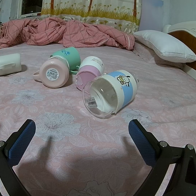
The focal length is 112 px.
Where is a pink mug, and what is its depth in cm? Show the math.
Location: (53, 74)
Endpoints: (43, 63), (65, 83)
Size in pixels = √((65 - 43)² + (83 - 63)²) = 30 px
Physical size ≈ 8.0 cm
Depth = focal length · physical size / size in pixels = 112 · 8.0 / 30 = 29.9 cm
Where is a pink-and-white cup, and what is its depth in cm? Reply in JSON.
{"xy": [90, 71], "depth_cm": 26.6}
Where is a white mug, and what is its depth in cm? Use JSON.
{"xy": [7, 67], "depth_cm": 31.9}
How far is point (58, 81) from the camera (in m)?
0.29
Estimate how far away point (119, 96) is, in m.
0.19
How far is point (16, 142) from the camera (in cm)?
6.6
